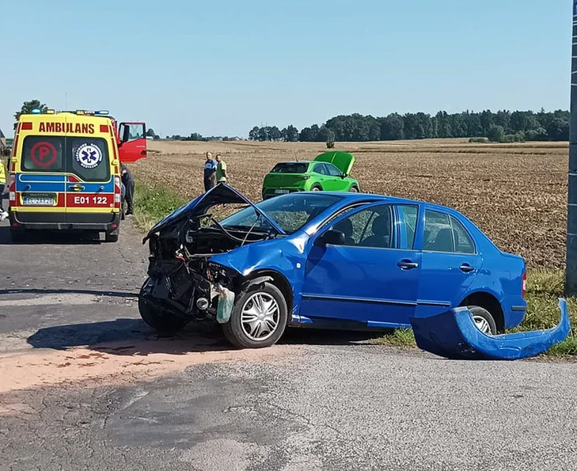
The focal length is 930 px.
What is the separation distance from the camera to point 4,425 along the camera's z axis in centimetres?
586

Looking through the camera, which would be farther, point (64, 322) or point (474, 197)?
point (474, 197)

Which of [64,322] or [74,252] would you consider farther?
[74,252]

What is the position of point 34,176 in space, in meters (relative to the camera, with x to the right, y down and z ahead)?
(-4.93, -1.15, 17.95)

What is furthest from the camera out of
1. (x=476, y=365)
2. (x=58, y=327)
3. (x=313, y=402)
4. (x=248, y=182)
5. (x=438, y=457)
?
(x=248, y=182)

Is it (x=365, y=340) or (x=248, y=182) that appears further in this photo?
(x=248, y=182)

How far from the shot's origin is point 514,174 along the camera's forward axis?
169ft

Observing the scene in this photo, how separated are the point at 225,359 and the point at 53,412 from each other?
1893 millimetres

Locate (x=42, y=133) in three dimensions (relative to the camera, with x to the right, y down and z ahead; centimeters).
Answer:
(-480, -199, 1806)

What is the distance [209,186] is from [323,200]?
2012cm

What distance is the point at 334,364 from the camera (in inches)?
300

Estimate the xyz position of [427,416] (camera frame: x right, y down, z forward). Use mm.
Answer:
(913, 1187, 6064)

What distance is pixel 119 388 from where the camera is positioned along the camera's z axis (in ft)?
22.4

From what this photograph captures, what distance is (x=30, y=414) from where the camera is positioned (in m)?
6.13

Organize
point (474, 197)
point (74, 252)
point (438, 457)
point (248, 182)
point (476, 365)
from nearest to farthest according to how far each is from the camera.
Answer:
1. point (438, 457)
2. point (476, 365)
3. point (74, 252)
4. point (474, 197)
5. point (248, 182)

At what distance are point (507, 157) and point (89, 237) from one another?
64.4m

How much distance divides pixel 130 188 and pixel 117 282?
11.2 meters

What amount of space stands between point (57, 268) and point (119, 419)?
9.05m

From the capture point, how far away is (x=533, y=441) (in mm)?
5559

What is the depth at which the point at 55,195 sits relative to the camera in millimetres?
17998

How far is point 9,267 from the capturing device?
48.2 feet

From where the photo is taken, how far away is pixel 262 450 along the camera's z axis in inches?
212

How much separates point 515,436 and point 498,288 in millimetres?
3888
